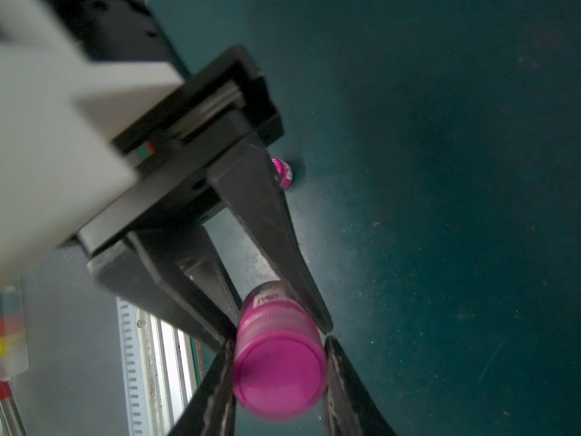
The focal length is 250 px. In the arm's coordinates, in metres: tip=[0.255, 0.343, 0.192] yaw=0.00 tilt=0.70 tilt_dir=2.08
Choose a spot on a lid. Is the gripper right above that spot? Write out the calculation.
Lid: pixel (279, 372)
Spot straight below the gripper: (275, 352)
Error right in the picture ≈ 0.007 m
Error up in the picture ≈ 0.000 m
Picture right, in the arm's axes = (cos(yaw), sin(yaw)) = (cos(0.00), sin(0.00)) = (1.000, 0.000)
Picture up, in the arm's axes = (-sin(yaw), cos(yaw)) = (0.000, 1.000)
Move = error right * picture right + error up * picture up = 0.007 * (1.000, 0.000) + 0.000 * (0.000, 1.000) = (0.007, 0.000) m
Target = tip + move = (0.255, 0.343) + (0.007, 0.000) = (0.262, 0.343) m
Length of the move = sqrt(0.007^2 + 0.000^2) = 0.007 m
Lined up (within 0.02 m)? 0.007 < 0.02, so yes
